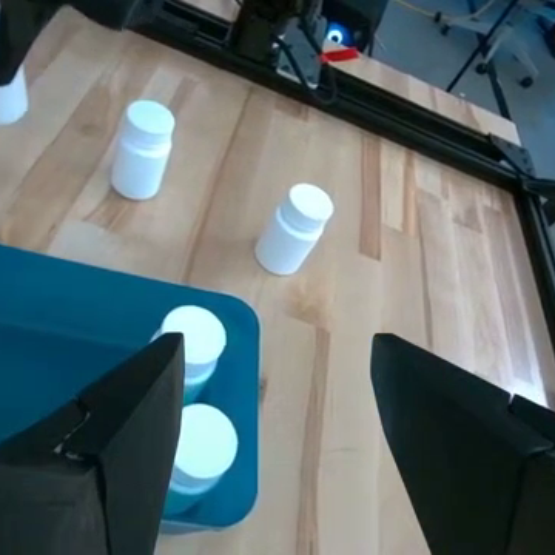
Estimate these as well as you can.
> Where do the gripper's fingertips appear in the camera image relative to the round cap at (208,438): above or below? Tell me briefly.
The gripper's fingertips appear above the round cap at (208,438) in the camera image.
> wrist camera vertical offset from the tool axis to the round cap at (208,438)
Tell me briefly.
About 10.2 cm down.
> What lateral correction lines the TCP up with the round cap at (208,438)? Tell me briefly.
2.7 cm left or so.
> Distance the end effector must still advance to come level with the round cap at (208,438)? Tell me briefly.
Approx. 10.1 cm.
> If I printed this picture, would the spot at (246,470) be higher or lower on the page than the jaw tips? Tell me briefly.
The spot at (246,470) is lower in the picture.
